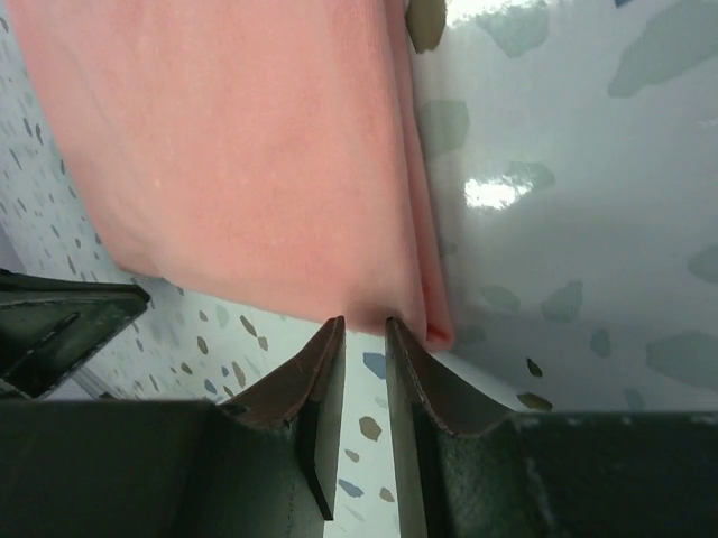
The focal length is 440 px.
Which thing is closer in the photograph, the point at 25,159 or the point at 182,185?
the point at 182,185

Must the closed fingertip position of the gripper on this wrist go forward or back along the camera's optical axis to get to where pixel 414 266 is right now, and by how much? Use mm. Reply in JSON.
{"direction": "back", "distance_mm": 20}

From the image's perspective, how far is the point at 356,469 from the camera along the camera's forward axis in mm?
221

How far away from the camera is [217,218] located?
0.183m

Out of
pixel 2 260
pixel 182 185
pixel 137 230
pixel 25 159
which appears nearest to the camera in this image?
pixel 182 185

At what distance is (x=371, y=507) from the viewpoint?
229 mm

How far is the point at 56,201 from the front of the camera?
379 mm

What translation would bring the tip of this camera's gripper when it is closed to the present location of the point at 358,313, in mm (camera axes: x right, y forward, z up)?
(-2, 6, 5)

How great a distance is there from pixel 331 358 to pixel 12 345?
0.231m

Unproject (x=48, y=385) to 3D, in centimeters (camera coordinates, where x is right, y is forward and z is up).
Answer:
(-18.3, 25.0, -6.3)

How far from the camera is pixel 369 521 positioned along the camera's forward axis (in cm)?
23.7

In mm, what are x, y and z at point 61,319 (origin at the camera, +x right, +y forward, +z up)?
(-174, 247, -25)

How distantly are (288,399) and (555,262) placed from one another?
0.237 ft

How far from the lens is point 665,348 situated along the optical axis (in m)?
0.100

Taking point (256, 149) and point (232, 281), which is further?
point (232, 281)

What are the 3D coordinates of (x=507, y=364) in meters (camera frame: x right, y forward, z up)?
(0.042, 0.132, -0.027)

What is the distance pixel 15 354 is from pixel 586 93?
0.972 feet

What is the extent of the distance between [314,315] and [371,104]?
8.5 centimetres

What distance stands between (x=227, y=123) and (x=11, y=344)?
19.2cm

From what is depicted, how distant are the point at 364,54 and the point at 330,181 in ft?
0.127

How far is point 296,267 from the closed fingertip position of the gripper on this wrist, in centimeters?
3.6

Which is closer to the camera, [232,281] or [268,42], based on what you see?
[268,42]

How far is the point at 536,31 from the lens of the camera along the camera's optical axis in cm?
9.1

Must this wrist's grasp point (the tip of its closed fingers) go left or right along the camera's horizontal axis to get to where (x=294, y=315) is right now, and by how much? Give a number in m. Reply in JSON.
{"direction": "left", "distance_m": 0.029}

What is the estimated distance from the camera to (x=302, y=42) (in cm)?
12.3

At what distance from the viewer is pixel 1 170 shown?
465mm

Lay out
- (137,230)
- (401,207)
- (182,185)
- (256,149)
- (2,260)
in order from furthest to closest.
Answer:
(2,260) → (137,230) → (182,185) → (256,149) → (401,207)
